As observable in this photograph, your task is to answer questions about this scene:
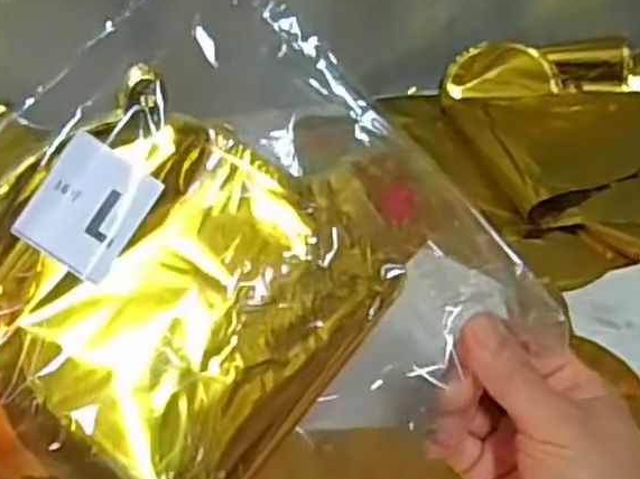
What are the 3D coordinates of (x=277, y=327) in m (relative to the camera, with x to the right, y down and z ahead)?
(-0.017, 0.033, 0.299)

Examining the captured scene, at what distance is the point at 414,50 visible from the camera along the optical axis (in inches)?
26.31

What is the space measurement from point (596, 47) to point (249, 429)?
514 millimetres

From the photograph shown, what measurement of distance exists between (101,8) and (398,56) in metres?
0.244

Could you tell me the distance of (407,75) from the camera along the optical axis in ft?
2.258

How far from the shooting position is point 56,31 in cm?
58.3

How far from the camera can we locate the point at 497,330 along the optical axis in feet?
1.070

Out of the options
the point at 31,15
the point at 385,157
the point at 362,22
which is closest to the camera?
the point at 385,157

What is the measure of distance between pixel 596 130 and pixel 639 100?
0.162ft

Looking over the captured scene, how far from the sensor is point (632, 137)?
0.651m

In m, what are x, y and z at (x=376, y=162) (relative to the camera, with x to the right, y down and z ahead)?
(0.021, -0.031, 0.326)

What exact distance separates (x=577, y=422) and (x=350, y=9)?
0.401 m

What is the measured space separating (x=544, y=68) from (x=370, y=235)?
0.418 m

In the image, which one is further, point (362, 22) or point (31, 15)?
point (362, 22)

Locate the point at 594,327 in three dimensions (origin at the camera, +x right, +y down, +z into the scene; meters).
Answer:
(0.169, 0.055, 0.522)

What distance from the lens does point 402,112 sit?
2.243ft

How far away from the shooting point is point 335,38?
2.078 ft

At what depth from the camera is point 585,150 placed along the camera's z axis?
0.639 meters

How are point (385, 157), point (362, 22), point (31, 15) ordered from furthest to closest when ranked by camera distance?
point (362, 22), point (31, 15), point (385, 157)

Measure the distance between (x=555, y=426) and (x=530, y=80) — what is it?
0.428m

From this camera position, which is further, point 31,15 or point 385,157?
point 31,15

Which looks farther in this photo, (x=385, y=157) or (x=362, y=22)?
(x=362, y=22)

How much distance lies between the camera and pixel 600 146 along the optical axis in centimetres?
64.3
